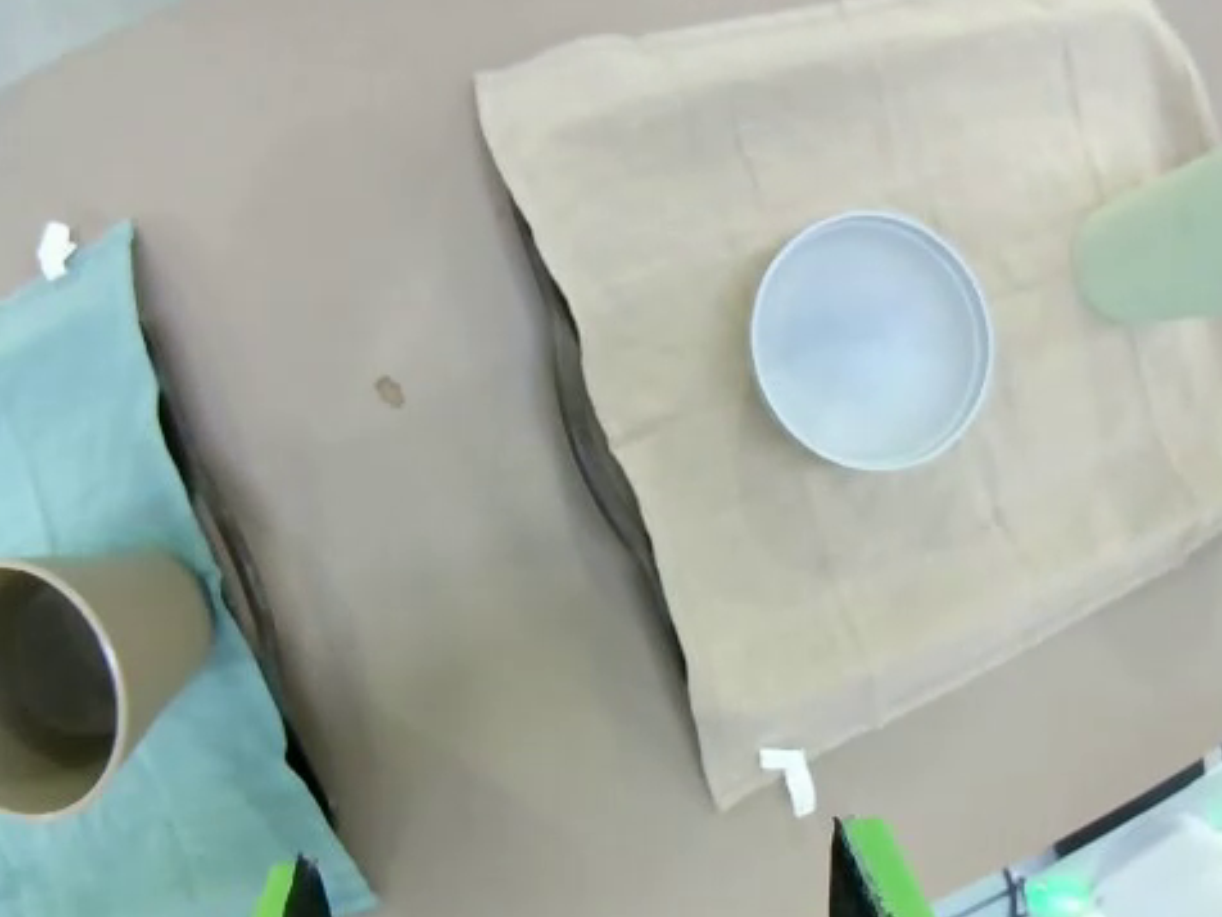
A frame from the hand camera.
The white bowl near (869,314) — how wide is it in reality? A rough figure will do.
Probably around 0.11 meters.

How much distance lies between the brown cup near (52,656) and the white bowl near (869,314), point to point? A rough figure will do.
The distance is about 0.43 meters.

Estimate depth: the white bowl near (869,314). A rough figure will do.
The depth is 0.43 meters.

